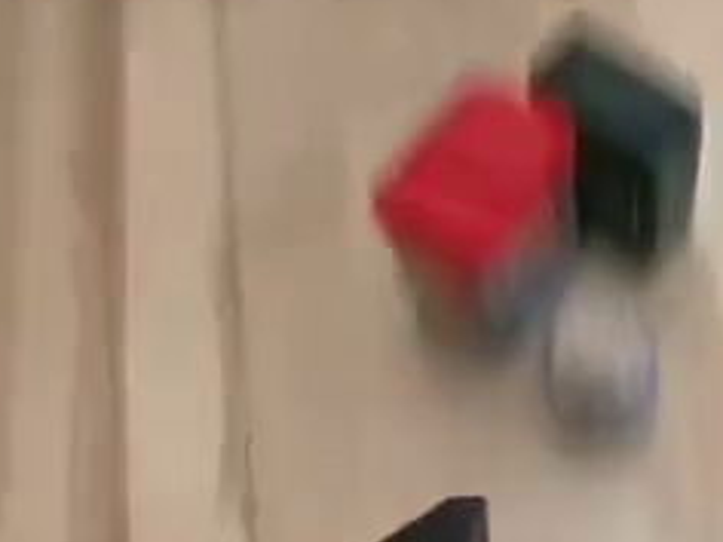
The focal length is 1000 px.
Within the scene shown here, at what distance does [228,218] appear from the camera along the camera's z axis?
1.444ft

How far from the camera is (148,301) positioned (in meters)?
0.430

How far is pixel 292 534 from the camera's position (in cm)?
36.8

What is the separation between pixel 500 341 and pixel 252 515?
11.2 centimetres

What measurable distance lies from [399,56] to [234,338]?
14.7 centimetres

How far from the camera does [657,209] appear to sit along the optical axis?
34.2 centimetres

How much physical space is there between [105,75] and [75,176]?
5.3cm

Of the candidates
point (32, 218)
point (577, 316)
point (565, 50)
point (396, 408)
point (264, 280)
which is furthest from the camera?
point (32, 218)

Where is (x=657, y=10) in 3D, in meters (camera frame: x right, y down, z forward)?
(0.132, -0.117, 0.439)

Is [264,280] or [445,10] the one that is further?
[445,10]

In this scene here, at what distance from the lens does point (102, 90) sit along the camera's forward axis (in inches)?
19.23

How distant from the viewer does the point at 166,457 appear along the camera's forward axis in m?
0.395

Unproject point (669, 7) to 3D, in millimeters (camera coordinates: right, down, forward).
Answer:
(138, -119, 438)

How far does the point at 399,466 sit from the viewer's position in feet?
1.212

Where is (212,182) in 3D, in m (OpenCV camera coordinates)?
(-0.059, -0.036, 0.450)

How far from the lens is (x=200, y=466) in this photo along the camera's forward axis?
39.0cm

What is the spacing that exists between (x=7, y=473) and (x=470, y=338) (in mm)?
182

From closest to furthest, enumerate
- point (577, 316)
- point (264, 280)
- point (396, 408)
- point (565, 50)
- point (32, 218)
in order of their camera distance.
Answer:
point (577, 316)
point (565, 50)
point (396, 408)
point (264, 280)
point (32, 218)

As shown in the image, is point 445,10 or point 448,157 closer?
point 448,157

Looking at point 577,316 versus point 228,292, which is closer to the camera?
point 577,316

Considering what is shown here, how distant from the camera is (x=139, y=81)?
0.486m

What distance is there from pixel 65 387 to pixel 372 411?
4.84 inches

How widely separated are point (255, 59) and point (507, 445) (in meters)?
0.218
